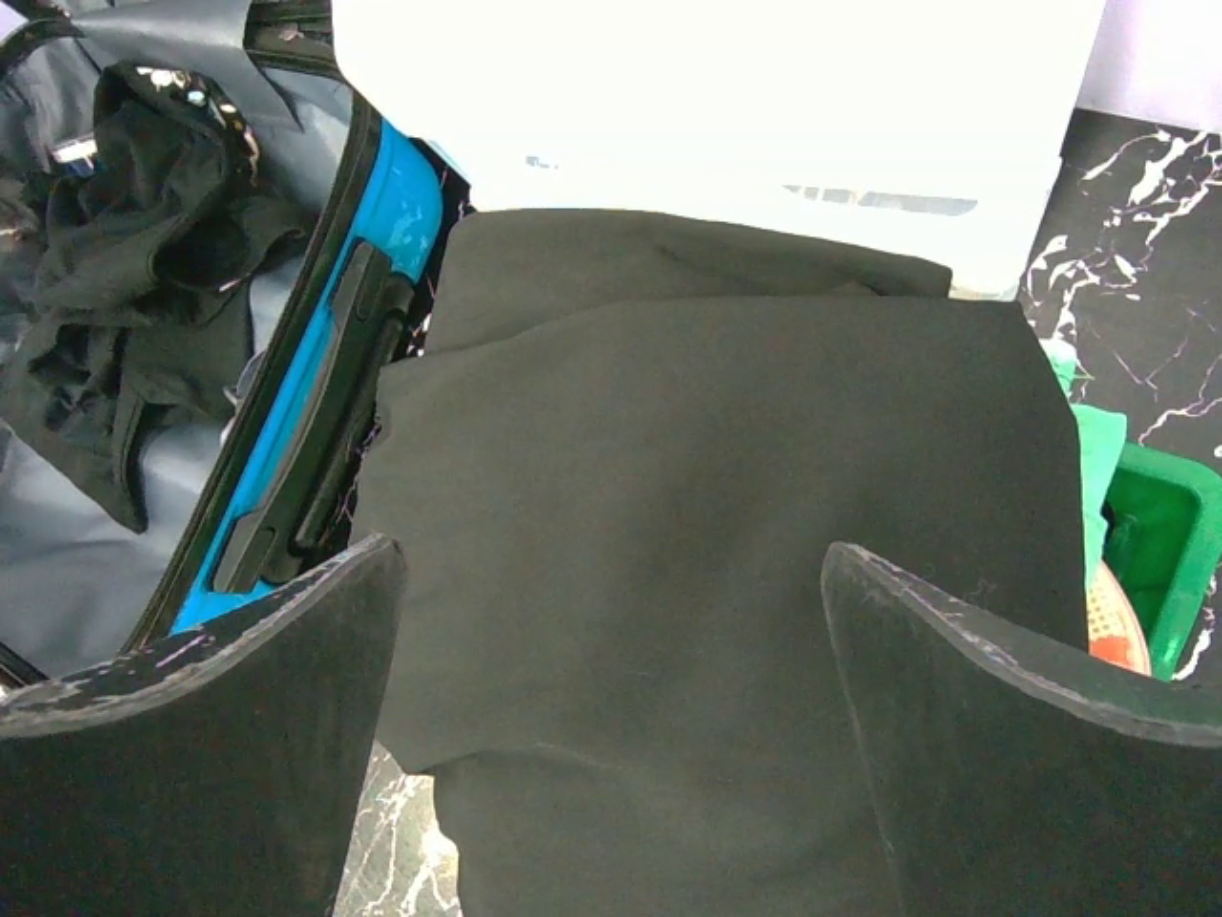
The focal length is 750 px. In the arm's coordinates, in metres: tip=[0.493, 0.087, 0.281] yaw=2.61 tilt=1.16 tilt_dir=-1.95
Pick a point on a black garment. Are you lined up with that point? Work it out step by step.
Black garment: at (707, 537)
Where the gripper would land, going straight down: (703, 597)
Error right in the picture: about 0.002 m
Error up in the picture: about 0.019 m
Picture right, in the arm's axes = (cos(yaw), sin(yaw)) = (cos(2.61), sin(2.61)) = (-0.862, 0.507)
Picture up, in the arm's axes = (-sin(yaw), cos(yaw)) = (-0.507, -0.862)
Move = error right * picture right + error up * picture up = 0.002 * (-0.862, 0.507) + 0.019 * (-0.507, -0.862) = (-0.011, -0.015) m
New position = tip + move = (0.493, 0.087) + (-0.011, -0.015) = (0.482, 0.072) m
Distance to move = sqrt((-0.011)^2 + (-0.015)^2) = 0.019 m
Lined up (within 0.02 m)? 0.019 < 0.02, so yes
